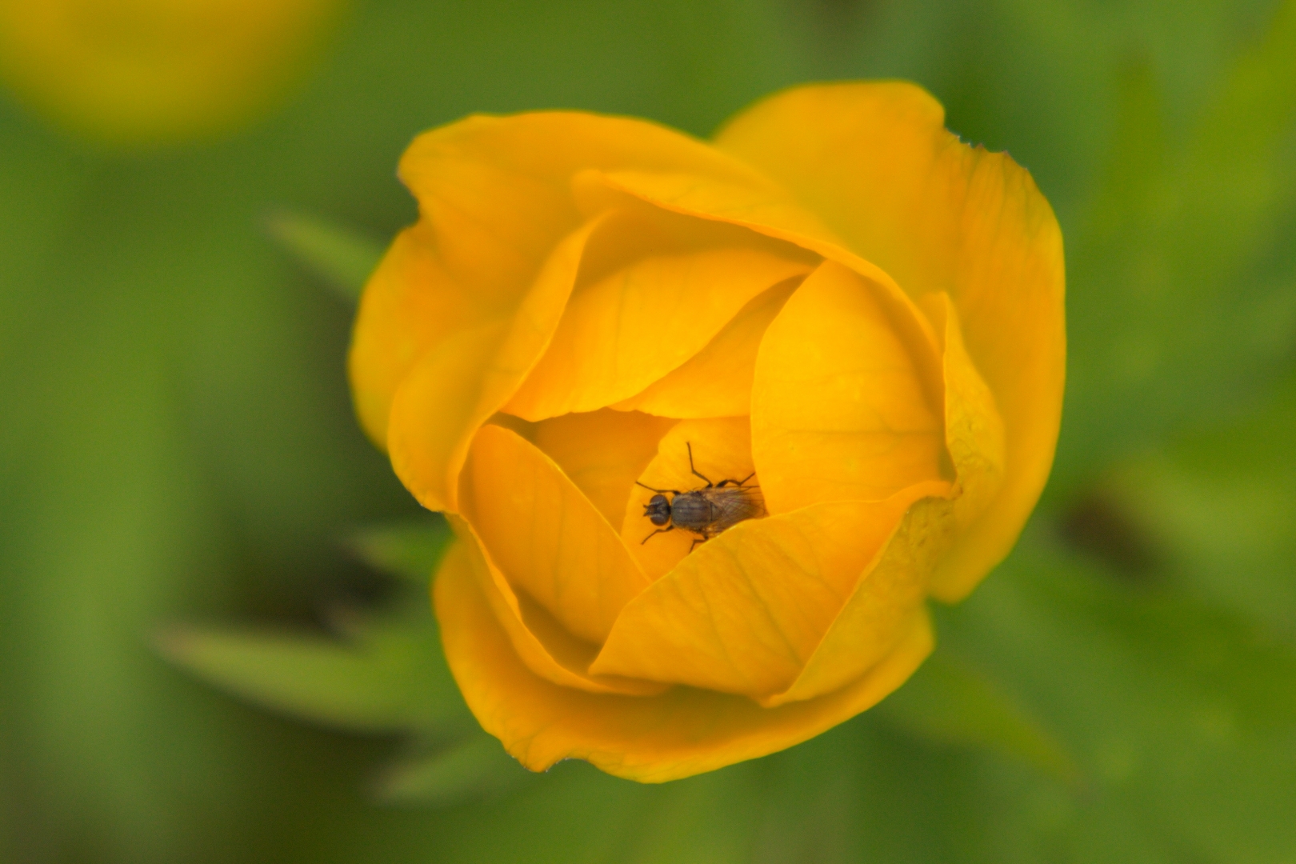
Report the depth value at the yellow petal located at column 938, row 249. 0.09m
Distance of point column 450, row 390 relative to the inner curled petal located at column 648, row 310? 0.01m
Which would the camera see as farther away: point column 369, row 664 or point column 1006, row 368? point column 369, row 664
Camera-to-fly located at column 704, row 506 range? 0.09m
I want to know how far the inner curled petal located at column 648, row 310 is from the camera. 0.09m
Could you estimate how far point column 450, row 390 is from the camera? 0.09m
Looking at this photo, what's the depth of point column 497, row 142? 0.09m
